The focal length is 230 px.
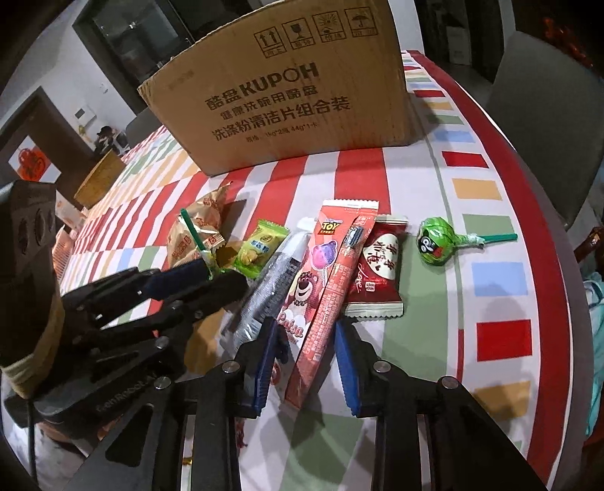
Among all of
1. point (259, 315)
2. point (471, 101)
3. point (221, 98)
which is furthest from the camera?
point (471, 101)

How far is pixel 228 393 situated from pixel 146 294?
10.2 centimetres

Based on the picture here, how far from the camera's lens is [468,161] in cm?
14.9

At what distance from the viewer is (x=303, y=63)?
12.2cm

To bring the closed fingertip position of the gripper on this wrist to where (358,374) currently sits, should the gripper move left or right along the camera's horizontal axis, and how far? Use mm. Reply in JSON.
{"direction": "right", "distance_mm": 18}

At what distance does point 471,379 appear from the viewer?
0.09 metres

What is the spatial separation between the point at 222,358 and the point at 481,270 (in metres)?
0.18

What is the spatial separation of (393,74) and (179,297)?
200 mm

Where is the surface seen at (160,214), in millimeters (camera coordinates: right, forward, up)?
(-195, 265, 61)

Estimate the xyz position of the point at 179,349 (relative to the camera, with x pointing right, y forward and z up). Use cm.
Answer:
(-5.4, 8.4, -3.8)

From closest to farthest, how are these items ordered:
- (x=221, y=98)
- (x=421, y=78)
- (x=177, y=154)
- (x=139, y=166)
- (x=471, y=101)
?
(x=221, y=98)
(x=471, y=101)
(x=421, y=78)
(x=177, y=154)
(x=139, y=166)

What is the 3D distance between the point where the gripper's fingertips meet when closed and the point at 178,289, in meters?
0.09

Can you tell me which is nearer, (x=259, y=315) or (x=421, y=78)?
(x=259, y=315)

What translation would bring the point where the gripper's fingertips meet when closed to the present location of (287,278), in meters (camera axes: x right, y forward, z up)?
(-0.012, 0.008, 0.026)

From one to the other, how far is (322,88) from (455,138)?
0.13 metres

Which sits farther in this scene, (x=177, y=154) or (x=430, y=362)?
(x=177, y=154)

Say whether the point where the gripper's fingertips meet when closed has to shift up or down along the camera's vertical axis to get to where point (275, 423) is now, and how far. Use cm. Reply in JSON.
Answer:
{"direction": "down", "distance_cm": 5.8}

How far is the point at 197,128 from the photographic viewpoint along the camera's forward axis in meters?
0.19

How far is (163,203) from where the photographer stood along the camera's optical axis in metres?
0.28

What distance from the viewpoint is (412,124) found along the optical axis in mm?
192

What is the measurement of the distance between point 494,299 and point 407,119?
0.15 metres

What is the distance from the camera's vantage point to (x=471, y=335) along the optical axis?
99 millimetres

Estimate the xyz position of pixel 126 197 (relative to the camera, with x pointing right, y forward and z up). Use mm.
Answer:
(-391, 386, 137)

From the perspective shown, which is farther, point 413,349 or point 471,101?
point 471,101

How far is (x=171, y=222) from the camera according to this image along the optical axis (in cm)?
24.4

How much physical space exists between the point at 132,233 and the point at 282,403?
0.32 metres

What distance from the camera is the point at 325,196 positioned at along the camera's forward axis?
0.18 m
